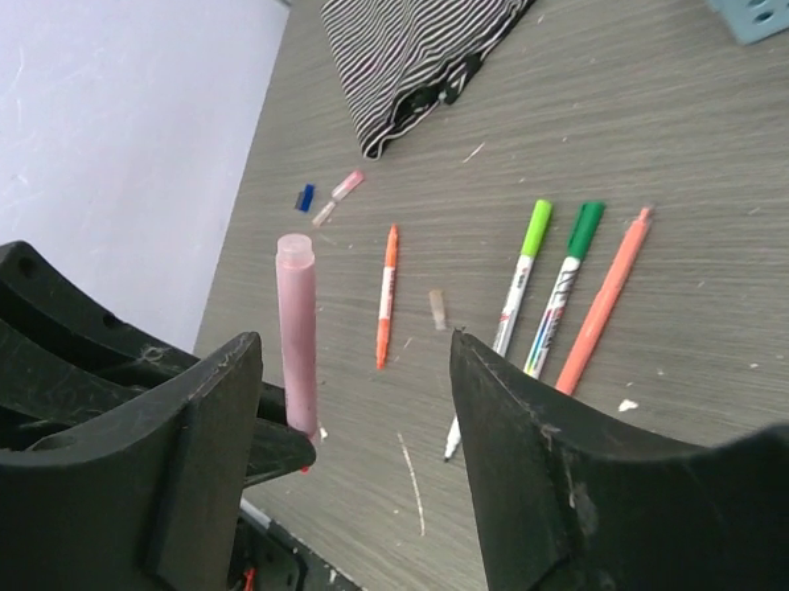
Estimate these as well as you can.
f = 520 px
The gap between the jaw tips and the orange-red pen seen at <385, 314> is about 31.8 cm.
Distance from the claw tips to the pink pen seen at <294, 261> is estimated at 2.8 cm.
Lining my fingers up with the lime-green cap seen at <541, 214> takes a sideways move of 13.2 cm to the right.
The along-axis distance from the fingertips to the lime-green cap seen at <541, 214> works out to 19.1 cm.
